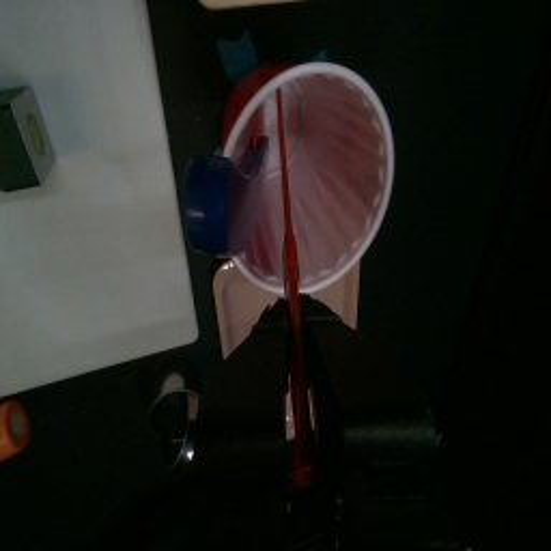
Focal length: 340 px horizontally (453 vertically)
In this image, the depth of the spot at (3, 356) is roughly 292 millimetres.
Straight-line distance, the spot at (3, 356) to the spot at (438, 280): 466 millimetres.
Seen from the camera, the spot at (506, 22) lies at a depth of 301 millimetres.
